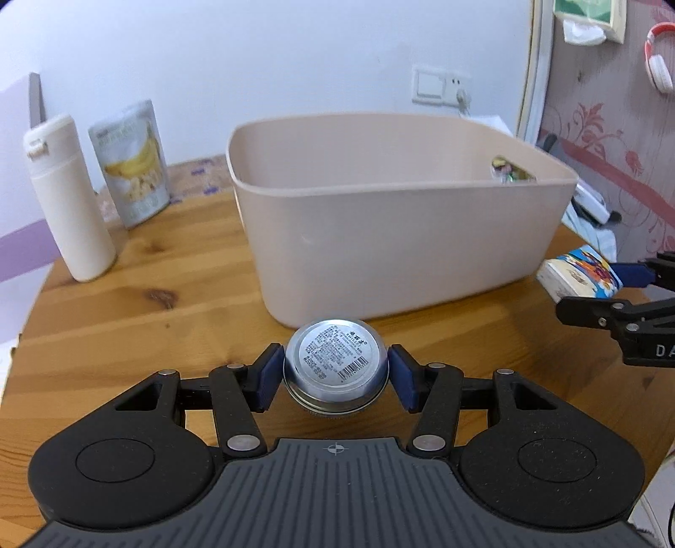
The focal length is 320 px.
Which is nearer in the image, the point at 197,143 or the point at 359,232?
the point at 359,232

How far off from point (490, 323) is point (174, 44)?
632mm

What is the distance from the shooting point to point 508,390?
0.255 ft

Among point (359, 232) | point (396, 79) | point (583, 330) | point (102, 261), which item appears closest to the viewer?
point (359, 232)

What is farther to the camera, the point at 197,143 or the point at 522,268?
the point at 197,143

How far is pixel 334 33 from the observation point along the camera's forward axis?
1.555 ft

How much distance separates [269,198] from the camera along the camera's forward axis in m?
0.147

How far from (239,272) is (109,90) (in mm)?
481

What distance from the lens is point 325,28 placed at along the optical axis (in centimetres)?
46.2

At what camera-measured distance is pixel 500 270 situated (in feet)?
0.765

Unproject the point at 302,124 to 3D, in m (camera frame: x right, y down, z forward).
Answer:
(-0.035, -0.157, 0.298)

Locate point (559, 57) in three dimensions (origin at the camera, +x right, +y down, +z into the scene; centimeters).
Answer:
(60.0, -58.6, 52.1)

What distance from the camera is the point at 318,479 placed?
0.050m

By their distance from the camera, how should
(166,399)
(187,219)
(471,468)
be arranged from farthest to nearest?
(187,219) → (166,399) → (471,468)

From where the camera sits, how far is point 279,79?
0.505 metres

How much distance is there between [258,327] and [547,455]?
0.704ft

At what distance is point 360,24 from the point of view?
1.551 ft

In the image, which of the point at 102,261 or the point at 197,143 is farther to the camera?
the point at 197,143

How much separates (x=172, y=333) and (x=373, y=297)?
0.160m

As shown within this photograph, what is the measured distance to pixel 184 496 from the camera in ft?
0.136

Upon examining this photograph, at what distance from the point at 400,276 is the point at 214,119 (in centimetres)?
50.9

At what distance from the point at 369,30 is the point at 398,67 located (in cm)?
10.8

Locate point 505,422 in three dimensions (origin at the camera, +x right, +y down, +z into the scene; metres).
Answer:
(0.041, 0.035, 0.062)
